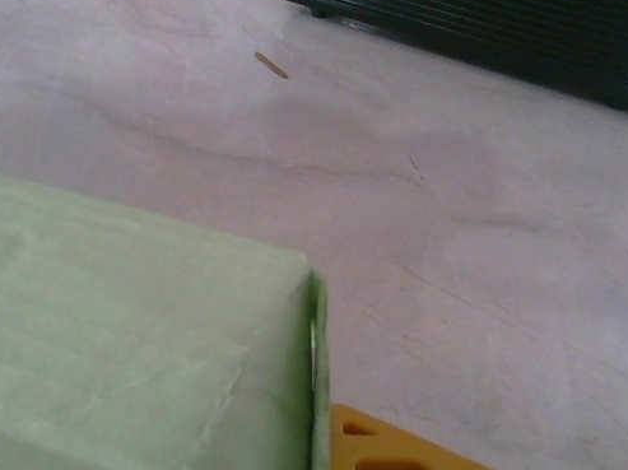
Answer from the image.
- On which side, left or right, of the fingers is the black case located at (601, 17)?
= right
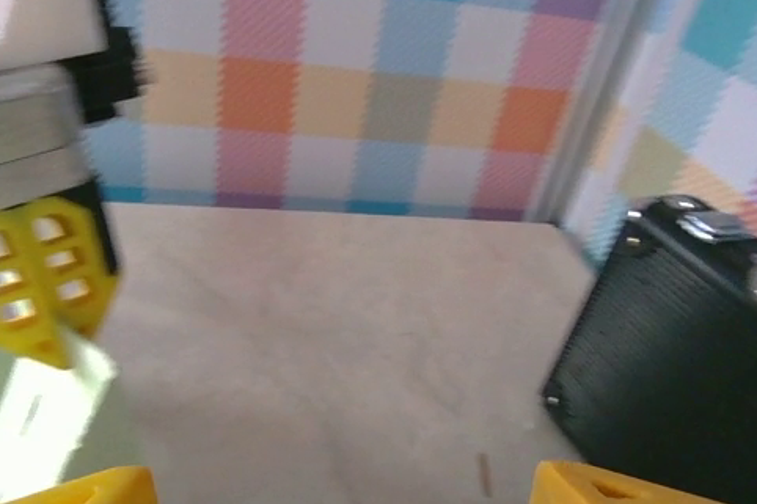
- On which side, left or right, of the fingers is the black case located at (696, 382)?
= right
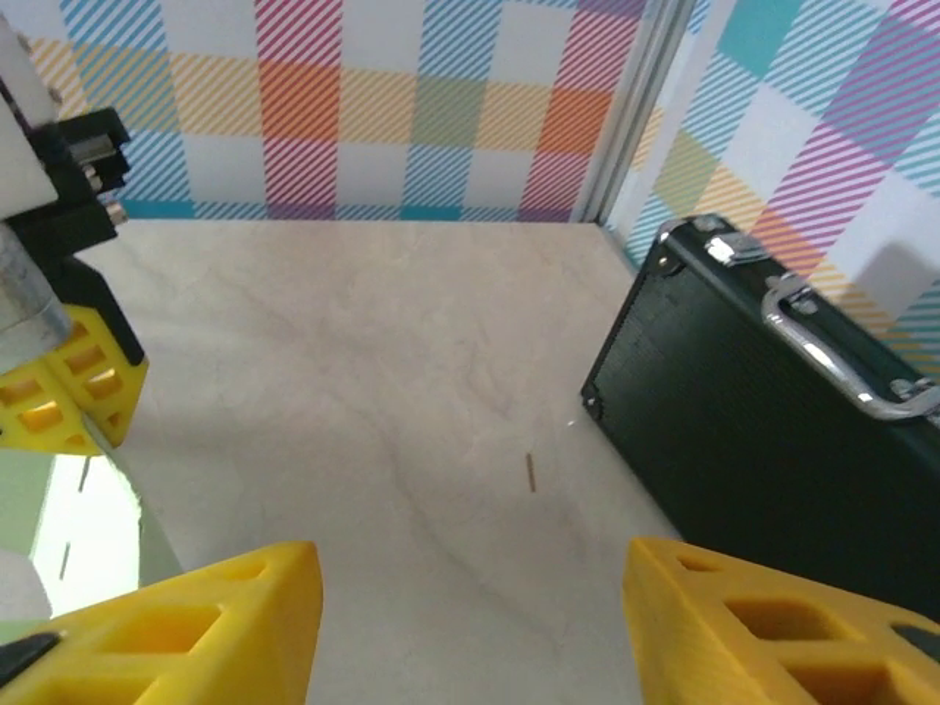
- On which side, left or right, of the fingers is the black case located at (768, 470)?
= right
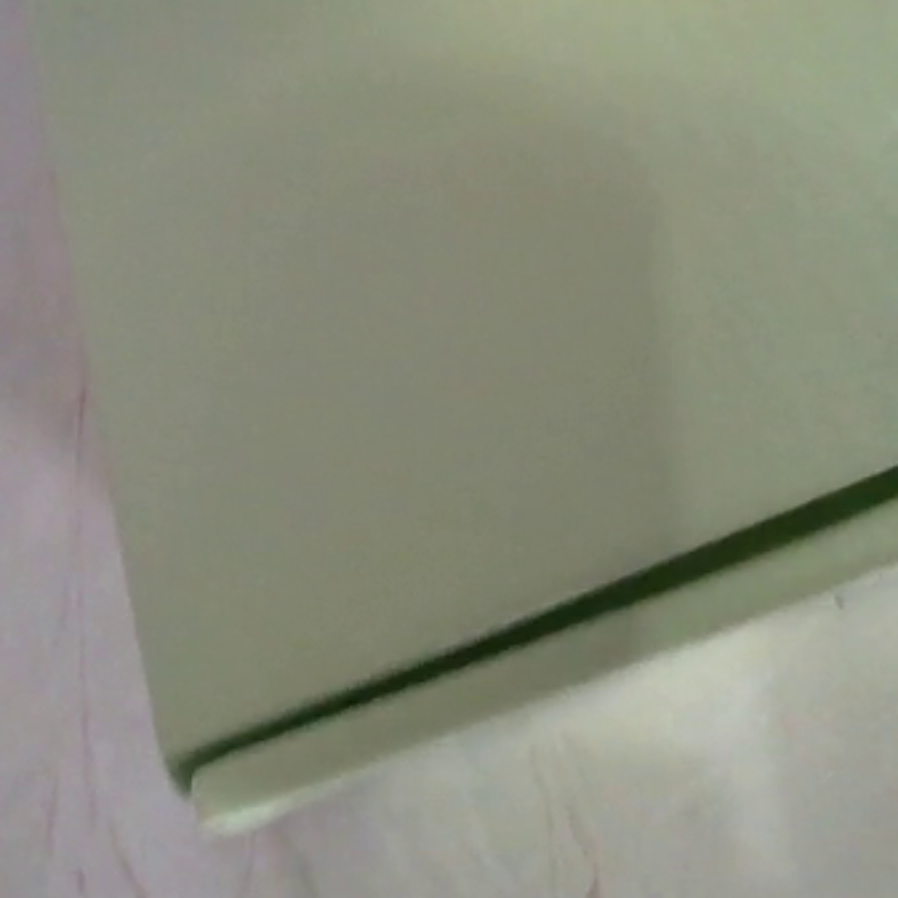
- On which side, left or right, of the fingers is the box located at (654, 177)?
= right
